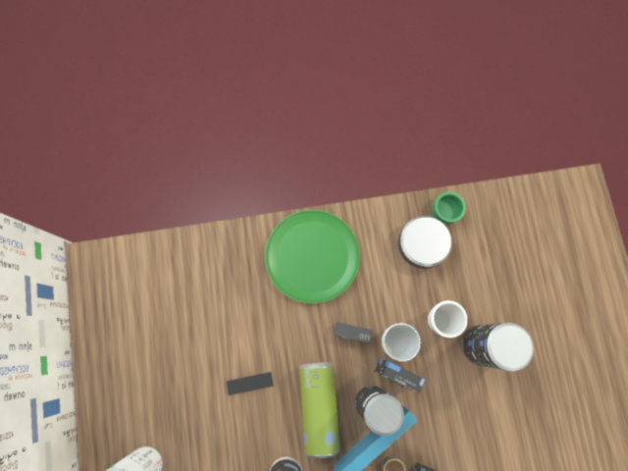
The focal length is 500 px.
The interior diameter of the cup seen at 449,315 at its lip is 0.049 m.
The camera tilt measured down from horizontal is 78 degrees.
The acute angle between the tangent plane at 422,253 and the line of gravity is 90 degrees.
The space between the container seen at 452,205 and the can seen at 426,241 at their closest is 0.005 m.
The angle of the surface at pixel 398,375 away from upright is 90 degrees.
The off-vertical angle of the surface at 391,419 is 90 degrees.
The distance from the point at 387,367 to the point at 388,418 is 0.075 m.
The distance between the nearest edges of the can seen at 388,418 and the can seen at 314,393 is 0.031 m.
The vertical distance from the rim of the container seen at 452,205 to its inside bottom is 0.022 m.
